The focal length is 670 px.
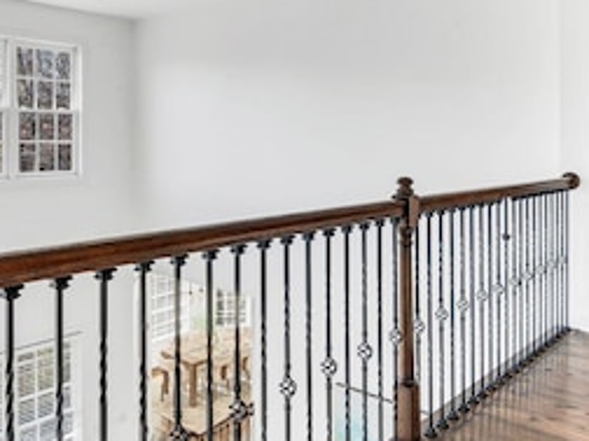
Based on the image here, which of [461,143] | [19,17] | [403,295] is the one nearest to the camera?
[403,295]

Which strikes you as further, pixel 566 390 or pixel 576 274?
pixel 576 274

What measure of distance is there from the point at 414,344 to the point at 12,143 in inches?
187

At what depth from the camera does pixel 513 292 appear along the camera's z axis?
3.67 metres

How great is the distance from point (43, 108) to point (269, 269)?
8.97 feet

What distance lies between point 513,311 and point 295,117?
112 inches

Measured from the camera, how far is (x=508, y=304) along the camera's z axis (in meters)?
3.64

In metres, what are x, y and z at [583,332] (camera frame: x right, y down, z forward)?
(1.69, 0.64, 4.20)

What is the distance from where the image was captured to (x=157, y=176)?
23.1 ft

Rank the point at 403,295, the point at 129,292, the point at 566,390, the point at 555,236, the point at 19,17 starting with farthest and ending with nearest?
the point at 129,292 → the point at 19,17 → the point at 555,236 → the point at 566,390 → the point at 403,295

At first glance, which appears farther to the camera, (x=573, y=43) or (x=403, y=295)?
(x=573, y=43)

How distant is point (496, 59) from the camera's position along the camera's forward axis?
15.4 ft

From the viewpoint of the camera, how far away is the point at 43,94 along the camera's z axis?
6.34 metres

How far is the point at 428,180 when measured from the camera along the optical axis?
204 inches

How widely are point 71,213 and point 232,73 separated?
7.11 ft

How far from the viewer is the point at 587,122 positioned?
4.13 meters

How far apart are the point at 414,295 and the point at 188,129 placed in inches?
176

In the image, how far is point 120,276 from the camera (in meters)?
6.63

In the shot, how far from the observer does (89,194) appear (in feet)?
22.4

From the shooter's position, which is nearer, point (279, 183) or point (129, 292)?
point (279, 183)

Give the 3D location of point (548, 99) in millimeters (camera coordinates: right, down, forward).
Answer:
(1654, -820, 4480)

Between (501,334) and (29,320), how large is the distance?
4.28m

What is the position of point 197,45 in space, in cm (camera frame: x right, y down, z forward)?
(-98, -176, 647)
